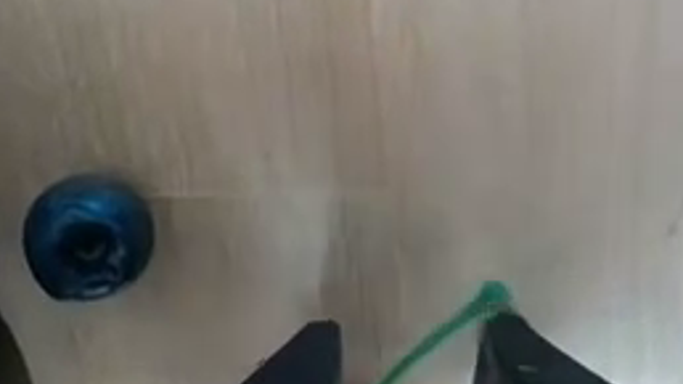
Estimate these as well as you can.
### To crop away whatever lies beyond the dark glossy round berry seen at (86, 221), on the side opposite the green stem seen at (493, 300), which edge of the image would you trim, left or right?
left

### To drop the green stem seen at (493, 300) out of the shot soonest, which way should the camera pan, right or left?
left

